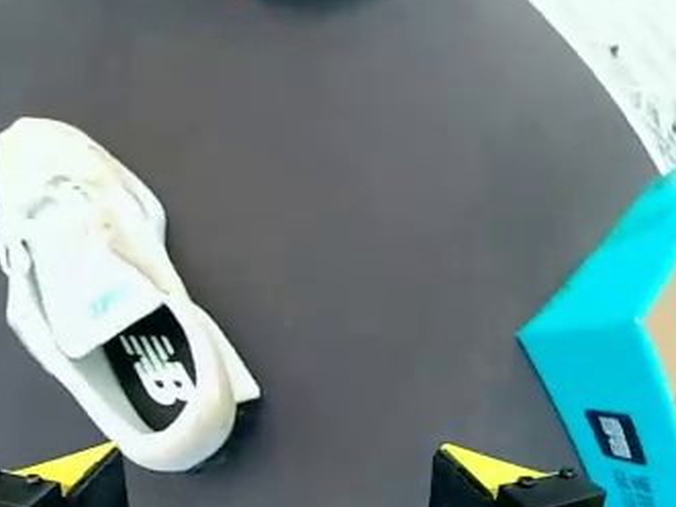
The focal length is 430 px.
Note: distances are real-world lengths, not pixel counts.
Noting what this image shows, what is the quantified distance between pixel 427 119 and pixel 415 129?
0.73 inches

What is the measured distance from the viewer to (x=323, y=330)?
12.41 inches

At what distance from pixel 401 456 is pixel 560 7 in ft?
7.082

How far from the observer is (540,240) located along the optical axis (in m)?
0.369

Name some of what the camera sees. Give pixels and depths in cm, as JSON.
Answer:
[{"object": "shoe", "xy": [109, 305], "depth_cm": 20.4}]

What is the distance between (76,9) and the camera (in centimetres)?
34.2

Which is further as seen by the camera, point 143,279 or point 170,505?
point 170,505

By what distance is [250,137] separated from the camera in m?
0.339

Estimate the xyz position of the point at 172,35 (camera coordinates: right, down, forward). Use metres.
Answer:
(-0.148, -0.212, 0.350)

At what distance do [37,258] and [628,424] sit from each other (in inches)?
16.06

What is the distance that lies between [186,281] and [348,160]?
0.161 meters

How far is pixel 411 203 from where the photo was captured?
0.351 meters

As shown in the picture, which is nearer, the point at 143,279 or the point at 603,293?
the point at 143,279

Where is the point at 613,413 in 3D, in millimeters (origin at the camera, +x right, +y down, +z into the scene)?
(215, 113, 262)

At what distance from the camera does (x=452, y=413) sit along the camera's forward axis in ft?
1.045

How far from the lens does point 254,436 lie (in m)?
0.288

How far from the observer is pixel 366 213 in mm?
342

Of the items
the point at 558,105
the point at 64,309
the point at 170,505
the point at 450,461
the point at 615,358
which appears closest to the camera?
the point at 450,461
